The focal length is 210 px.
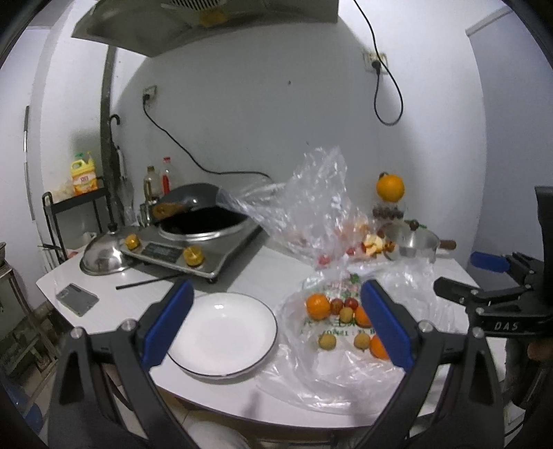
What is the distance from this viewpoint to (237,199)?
0.581 meters

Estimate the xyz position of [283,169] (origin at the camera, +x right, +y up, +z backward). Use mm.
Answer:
(32, 199, -766)

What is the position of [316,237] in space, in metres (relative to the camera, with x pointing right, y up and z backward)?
(0.096, -0.034, -0.494)

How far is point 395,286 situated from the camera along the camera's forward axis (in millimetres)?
340

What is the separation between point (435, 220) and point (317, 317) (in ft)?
2.338

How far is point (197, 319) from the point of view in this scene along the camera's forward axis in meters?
0.320

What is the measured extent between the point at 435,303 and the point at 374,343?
0.133 meters

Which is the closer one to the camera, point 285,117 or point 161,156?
point 285,117

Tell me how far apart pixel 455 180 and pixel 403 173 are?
263 mm

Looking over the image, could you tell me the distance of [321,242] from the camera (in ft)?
1.602

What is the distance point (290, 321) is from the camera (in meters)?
0.281

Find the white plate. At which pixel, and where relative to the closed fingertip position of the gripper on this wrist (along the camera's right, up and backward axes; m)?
[221, 332], offset (-0.086, -0.140, -0.171)

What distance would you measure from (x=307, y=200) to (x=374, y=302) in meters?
0.394

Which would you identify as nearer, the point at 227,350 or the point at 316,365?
the point at 316,365

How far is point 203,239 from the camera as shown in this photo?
471 millimetres

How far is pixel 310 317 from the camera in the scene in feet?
1.085

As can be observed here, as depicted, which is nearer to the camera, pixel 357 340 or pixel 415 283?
pixel 357 340

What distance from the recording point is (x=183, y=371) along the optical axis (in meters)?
0.225
